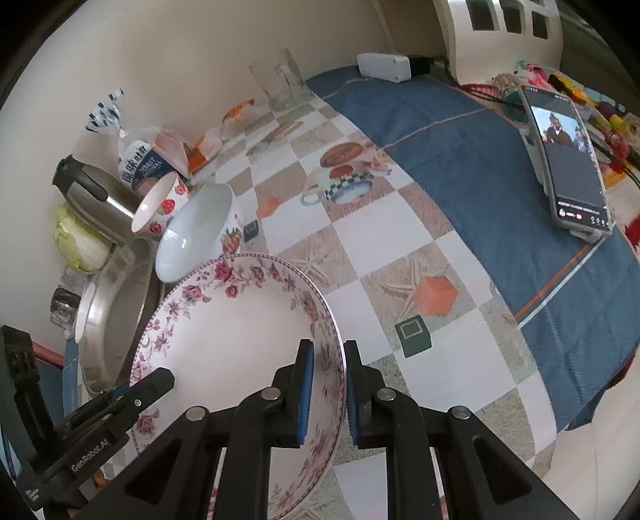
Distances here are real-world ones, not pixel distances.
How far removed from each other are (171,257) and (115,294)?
190mm

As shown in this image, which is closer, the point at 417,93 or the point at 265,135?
the point at 417,93

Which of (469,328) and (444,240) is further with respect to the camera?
(444,240)

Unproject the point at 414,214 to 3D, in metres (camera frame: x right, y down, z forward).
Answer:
(0.075, -0.056, 0.190)

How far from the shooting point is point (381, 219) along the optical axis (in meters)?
0.199

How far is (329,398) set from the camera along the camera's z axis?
111mm

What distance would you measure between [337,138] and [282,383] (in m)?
0.290

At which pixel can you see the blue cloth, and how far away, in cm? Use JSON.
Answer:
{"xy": [460, 132], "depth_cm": 20.9}

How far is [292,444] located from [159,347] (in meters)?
0.168

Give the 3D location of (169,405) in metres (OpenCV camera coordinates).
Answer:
(-0.125, 0.100, 0.152)

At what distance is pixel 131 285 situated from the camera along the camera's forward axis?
0.916ft

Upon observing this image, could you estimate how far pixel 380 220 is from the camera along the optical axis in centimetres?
20.0

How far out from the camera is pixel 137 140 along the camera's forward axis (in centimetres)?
30.5

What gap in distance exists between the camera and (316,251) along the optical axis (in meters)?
0.211

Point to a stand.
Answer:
(539, 160)

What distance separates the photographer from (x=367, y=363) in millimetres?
159

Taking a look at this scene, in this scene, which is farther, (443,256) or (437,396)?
(443,256)

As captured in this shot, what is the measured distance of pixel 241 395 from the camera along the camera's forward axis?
0.470ft

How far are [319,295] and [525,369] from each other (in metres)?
0.143
